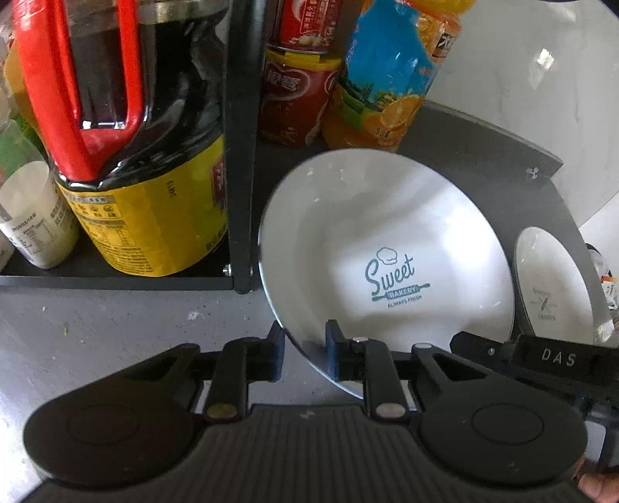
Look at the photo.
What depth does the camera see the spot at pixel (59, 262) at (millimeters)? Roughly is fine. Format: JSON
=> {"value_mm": 149}
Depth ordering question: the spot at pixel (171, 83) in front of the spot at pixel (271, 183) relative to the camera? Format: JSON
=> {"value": true}
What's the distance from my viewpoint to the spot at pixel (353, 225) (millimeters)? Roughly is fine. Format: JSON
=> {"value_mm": 215}
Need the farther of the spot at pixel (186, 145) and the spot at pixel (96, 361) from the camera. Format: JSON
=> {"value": "spot at pixel (96, 361)"}
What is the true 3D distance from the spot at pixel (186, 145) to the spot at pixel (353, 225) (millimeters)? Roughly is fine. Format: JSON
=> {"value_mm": 144}
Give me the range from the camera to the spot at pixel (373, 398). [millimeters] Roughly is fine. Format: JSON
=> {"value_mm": 65}
